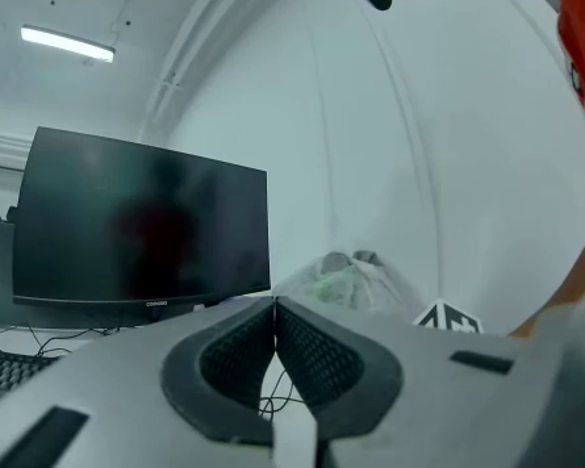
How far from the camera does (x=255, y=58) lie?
3.492 ft

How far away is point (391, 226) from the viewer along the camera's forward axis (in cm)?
57.4

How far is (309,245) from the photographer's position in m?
0.784

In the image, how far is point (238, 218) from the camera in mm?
534

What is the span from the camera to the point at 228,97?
131.9cm

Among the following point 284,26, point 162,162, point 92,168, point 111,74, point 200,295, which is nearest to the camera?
point 92,168

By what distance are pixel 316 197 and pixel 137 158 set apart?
1.999 ft

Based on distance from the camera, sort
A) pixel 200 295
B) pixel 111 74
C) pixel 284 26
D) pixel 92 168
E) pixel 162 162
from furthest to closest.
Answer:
pixel 111 74 → pixel 284 26 → pixel 200 295 → pixel 162 162 → pixel 92 168

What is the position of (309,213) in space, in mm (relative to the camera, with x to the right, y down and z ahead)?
(68, -80, 786)

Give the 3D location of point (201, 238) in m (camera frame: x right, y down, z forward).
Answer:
(-0.222, 0.017, 0.460)

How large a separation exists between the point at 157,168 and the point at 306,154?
0.590m

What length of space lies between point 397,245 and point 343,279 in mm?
231

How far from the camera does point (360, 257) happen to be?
0.554 metres

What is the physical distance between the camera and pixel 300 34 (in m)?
0.770

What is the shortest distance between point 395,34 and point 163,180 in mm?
922

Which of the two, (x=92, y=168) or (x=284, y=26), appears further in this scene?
(x=284, y=26)

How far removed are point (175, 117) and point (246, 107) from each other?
248.5cm

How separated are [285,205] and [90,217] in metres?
0.713

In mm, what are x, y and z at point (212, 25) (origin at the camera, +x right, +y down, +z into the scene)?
(-675, -1821, 1065)

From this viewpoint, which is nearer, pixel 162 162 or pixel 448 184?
pixel 162 162

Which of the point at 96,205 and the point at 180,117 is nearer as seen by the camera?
the point at 96,205

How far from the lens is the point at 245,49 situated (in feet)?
3.863

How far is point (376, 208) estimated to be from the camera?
604mm
